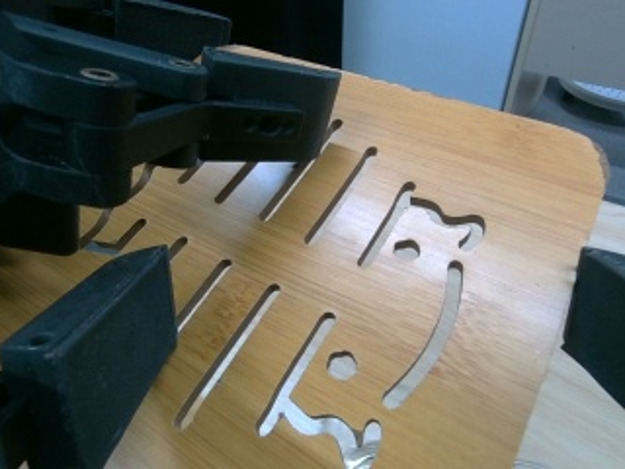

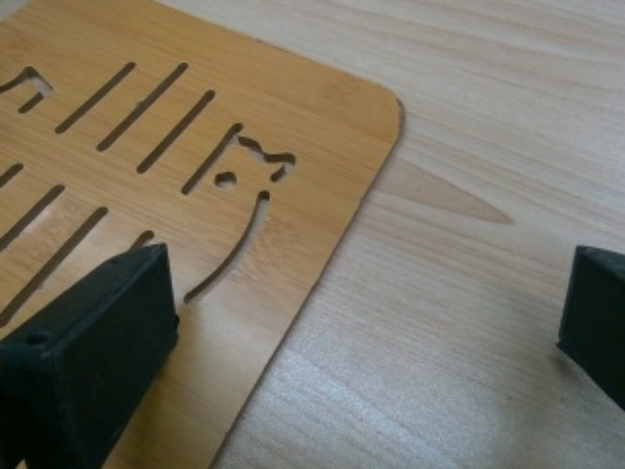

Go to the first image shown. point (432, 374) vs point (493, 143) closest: Point (432, 374)
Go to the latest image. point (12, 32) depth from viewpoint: 147 millimeters
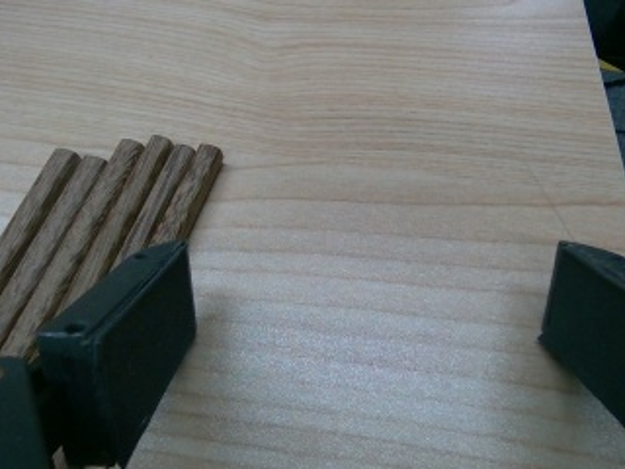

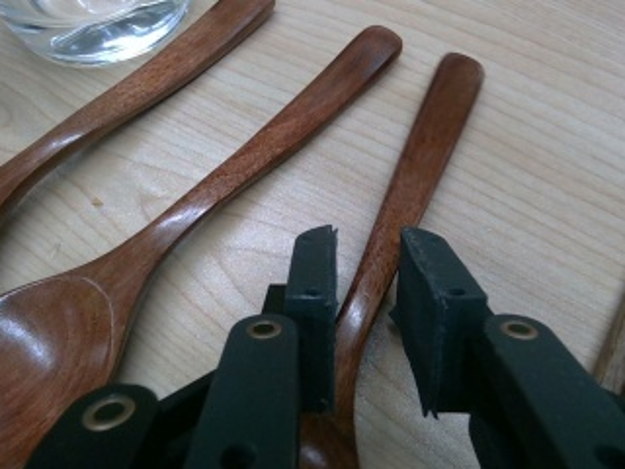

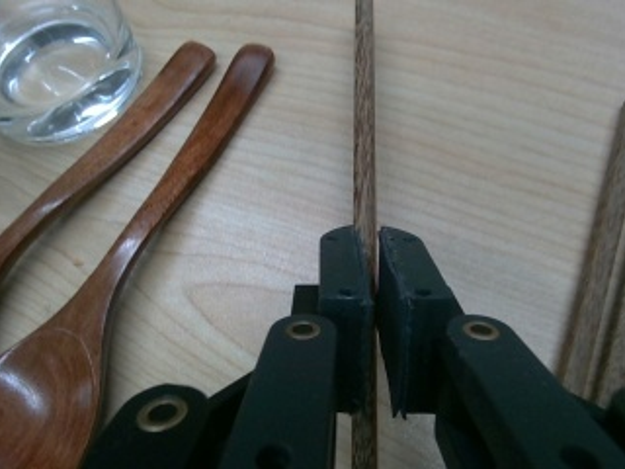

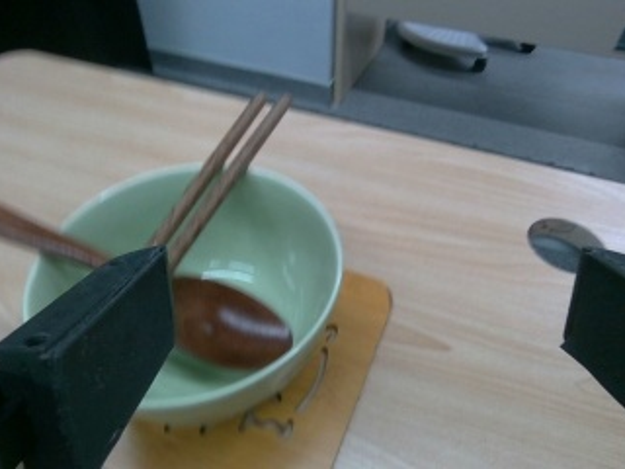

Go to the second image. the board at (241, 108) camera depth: 130 millimeters
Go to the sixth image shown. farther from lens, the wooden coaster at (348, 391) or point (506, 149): Point (506, 149)
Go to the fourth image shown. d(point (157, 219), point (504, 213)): 100 millimeters
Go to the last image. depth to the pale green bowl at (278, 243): 217 millimeters
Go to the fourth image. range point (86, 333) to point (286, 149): 72 millimeters
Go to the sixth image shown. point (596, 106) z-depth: 1563 millimeters
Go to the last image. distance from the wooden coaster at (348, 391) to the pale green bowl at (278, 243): 80 millimeters
